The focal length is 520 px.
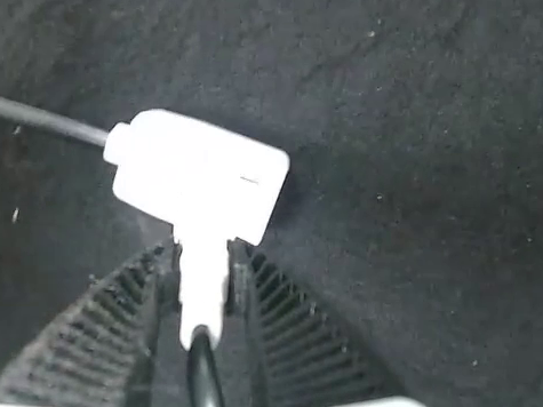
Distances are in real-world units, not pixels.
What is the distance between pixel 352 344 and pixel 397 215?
84 millimetres

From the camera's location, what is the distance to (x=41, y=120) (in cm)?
17.1

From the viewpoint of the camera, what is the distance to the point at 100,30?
0.535 ft

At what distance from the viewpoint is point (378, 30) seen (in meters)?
0.160

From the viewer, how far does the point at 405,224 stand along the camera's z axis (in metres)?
0.174

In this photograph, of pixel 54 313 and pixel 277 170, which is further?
pixel 54 313

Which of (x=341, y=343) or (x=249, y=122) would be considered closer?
(x=341, y=343)

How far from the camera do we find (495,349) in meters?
0.182

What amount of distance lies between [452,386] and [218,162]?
0.113 m

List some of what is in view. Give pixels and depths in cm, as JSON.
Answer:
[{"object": "socket", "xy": [200, 177], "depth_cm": 15.0}, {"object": "plug", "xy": [202, 301], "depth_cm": 11.9}]

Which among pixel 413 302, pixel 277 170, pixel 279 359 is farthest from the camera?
pixel 413 302

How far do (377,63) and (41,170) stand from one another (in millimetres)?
117

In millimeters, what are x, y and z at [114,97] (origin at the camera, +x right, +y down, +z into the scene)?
(-52, -35, 168)

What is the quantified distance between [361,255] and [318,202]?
0.91 inches

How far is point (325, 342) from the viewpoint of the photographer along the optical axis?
96 mm

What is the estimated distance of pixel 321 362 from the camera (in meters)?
0.091

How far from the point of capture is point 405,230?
17.4cm

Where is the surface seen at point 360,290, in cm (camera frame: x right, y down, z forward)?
(3.0, 2.9, 18.0)
